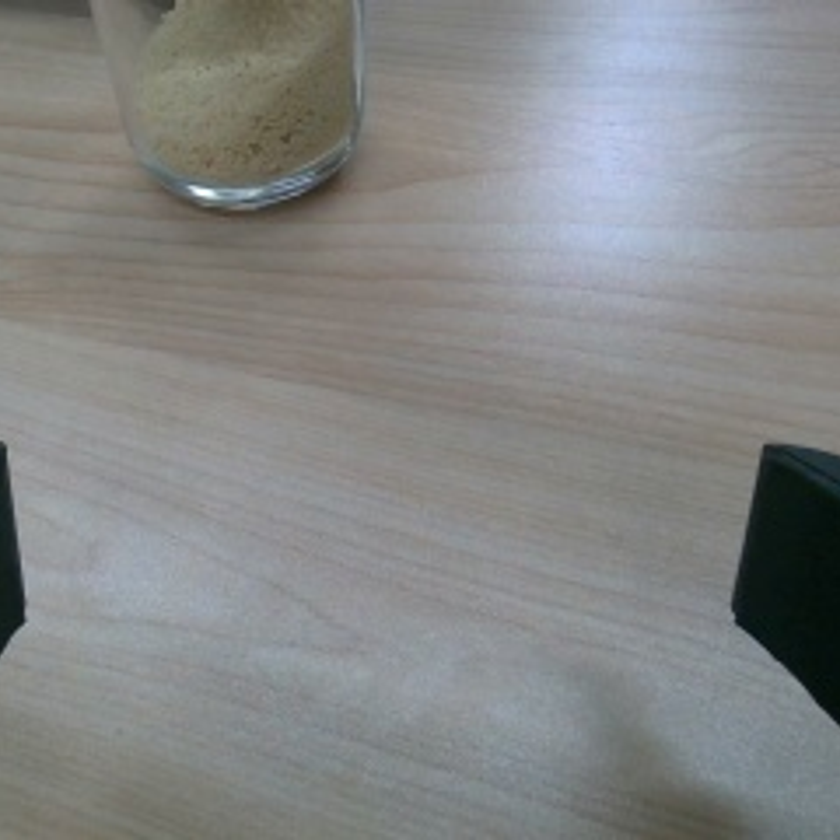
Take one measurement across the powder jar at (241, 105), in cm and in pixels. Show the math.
Physical span ≈ 5.6 cm
Edges: (120, 105), (362, 105)
Span in pixels = 362 − 120 = 242 px
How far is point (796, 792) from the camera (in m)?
0.11
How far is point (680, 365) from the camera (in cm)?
15.3
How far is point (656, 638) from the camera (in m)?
0.12
